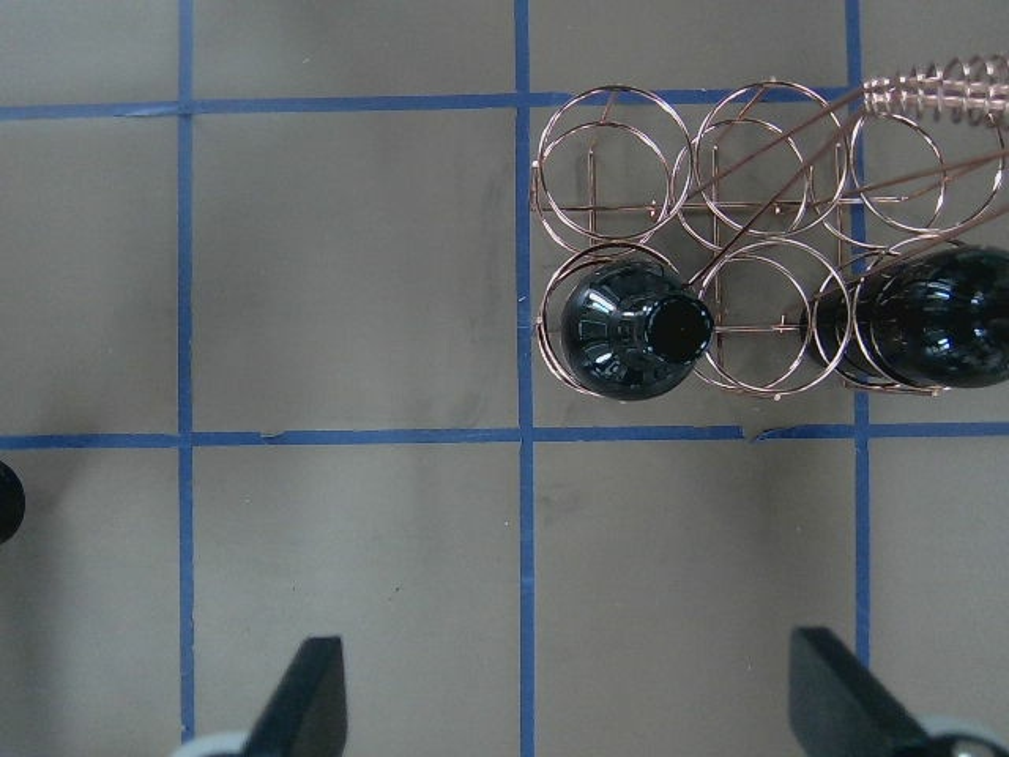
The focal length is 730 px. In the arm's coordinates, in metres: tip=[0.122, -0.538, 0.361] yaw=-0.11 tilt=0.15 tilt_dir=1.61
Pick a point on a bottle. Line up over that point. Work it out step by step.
Bottle: pixel (636, 330)
Where the gripper would land: (539, 487)
Error right in the image: about 0.035 m
Error up in the image: about 0.083 m
Image right, in the arm's axes = (cos(yaw), sin(yaw)) = (cos(-0.11), sin(-0.11)) = (0.994, -0.110)
Image up, in the arm's axes = (-sin(yaw), cos(yaw)) = (0.110, 0.994)
Move = error right * image right + error up * image up = 0.035 * (0.994, -0.110) + 0.083 * (0.110, 0.994) = (0.044, 0.079) m
New position = tip + move = (0.122, -0.538) + (0.044, 0.079) = (0.166, -0.459) m
Distance to move = sqrt(0.044^2 + 0.079^2) = 0.090 m
Already lined up (within 0.02 m)? 0.090 >= 0.02, so no
